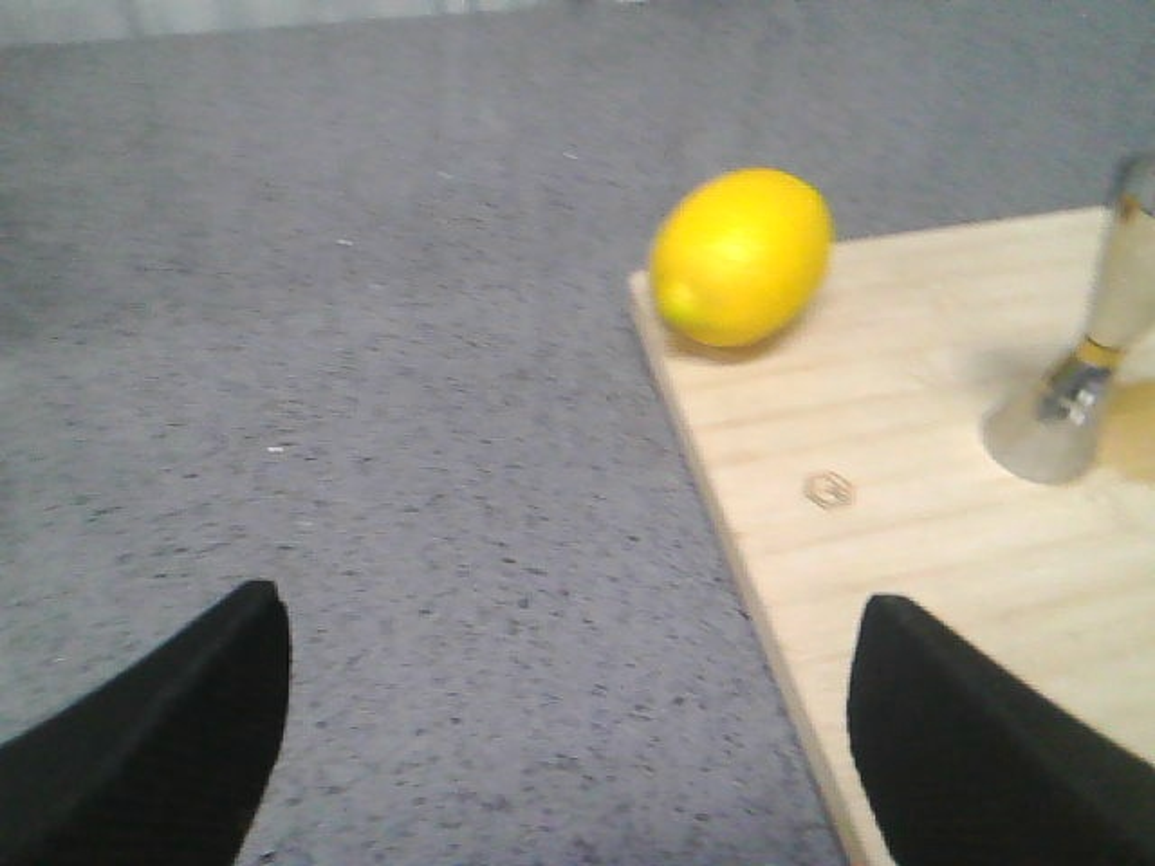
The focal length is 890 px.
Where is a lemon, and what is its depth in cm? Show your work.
Position in the image: (740, 253)
Edges: (696, 341), (781, 172)
Size in pixels = √((781 - 696)² + (341 - 172)²) = 189 px
Real size ≈ 7.5 cm
Distance from the camera = focal length · real size / size in pixels = 890 · 7.5 / 189 = 35.3 cm
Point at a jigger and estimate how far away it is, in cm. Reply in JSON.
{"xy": [1040, 433], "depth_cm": 32.2}
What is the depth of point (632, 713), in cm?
28.4
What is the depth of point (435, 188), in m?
0.48
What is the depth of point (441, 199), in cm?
47.1
